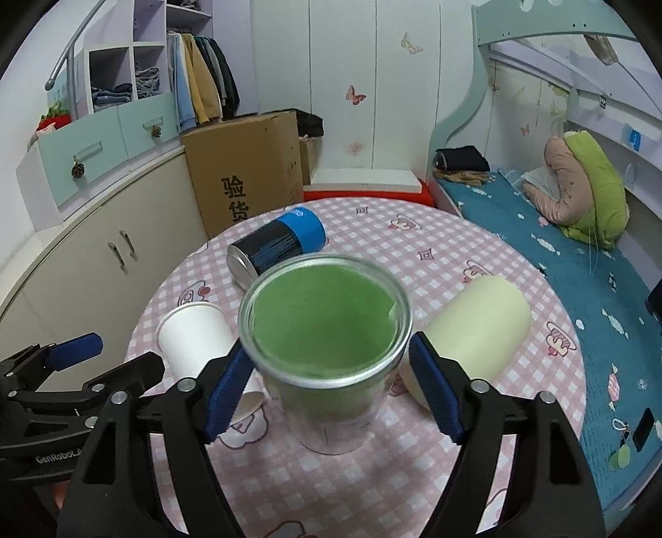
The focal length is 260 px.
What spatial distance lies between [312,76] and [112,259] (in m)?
1.413

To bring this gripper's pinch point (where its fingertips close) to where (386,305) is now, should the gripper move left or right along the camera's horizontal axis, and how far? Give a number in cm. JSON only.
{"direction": "right", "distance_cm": 2.1}

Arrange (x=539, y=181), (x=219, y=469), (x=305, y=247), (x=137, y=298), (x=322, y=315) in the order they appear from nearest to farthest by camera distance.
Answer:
(x=322, y=315), (x=219, y=469), (x=305, y=247), (x=137, y=298), (x=539, y=181)

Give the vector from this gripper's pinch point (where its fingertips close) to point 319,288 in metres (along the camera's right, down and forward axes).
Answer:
(-0.006, -0.028, -0.016)

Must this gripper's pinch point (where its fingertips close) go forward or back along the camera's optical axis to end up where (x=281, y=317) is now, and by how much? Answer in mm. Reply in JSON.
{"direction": "back", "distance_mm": 26}

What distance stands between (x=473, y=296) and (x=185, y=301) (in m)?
0.313

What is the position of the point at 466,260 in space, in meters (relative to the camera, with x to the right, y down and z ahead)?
(0.188, -0.012, 0.320)

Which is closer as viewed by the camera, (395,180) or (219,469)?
(219,469)

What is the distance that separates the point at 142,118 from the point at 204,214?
1.822 ft

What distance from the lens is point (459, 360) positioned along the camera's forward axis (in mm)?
142

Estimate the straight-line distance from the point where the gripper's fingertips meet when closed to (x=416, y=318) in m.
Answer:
0.152

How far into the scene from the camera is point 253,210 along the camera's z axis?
1.057 meters

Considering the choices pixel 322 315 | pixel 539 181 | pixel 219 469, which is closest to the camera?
pixel 322 315

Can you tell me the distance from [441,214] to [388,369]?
0.408m

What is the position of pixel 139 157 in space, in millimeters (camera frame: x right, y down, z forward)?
(-768, -452, 739)

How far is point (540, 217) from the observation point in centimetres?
100.7

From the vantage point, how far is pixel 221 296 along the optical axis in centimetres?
28.8

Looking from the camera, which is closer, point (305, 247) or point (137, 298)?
point (305, 247)

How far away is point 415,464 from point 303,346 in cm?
14.4

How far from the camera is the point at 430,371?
0.282 ft

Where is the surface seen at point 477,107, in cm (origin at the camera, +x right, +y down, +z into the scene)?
(93.3, -102.3, 117.8)

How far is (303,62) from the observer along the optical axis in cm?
115.4

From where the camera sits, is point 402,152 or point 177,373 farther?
point 402,152

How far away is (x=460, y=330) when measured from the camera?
0.511 feet

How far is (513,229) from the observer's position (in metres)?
0.904

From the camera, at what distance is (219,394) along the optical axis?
0.233 feet

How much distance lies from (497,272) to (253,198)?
0.958 meters
